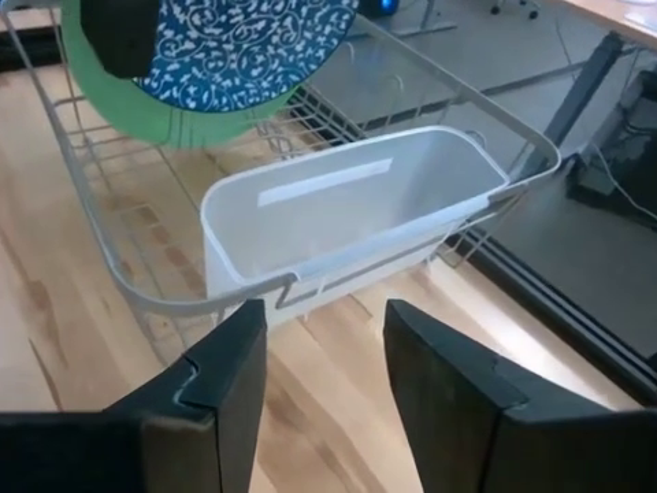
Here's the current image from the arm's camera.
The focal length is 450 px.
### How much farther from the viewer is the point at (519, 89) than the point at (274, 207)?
The point at (519, 89) is more remote from the camera than the point at (274, 207) by 259 cm.

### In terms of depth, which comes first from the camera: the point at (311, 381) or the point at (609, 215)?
Checking the point at (311, 381) against the point at (609, 215), the one with less depth is the point at (311, 381).

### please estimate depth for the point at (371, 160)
The range from the camera to the point at (371, 160) is 30 cm.

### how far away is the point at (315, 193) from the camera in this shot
The z-distance from the camera to the point at (315, 193) is 28 cm.

